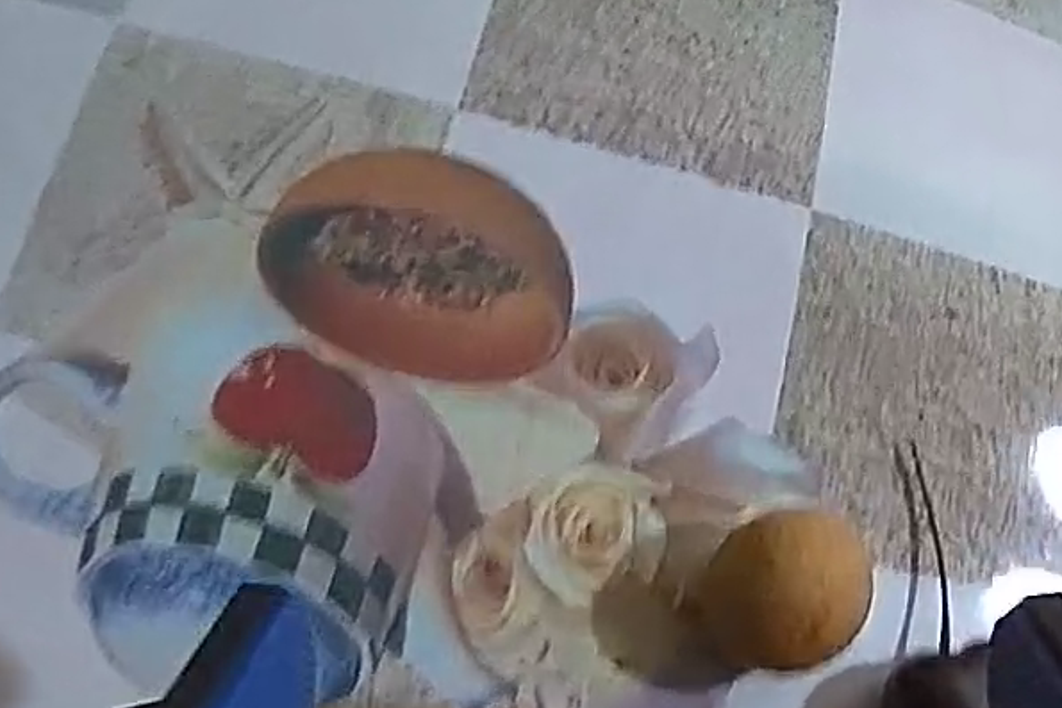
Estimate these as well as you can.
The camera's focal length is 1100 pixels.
- Compared to 1.3 centimeters, is the small round brown fruit at pixel [786, 589] wider?
= Yes
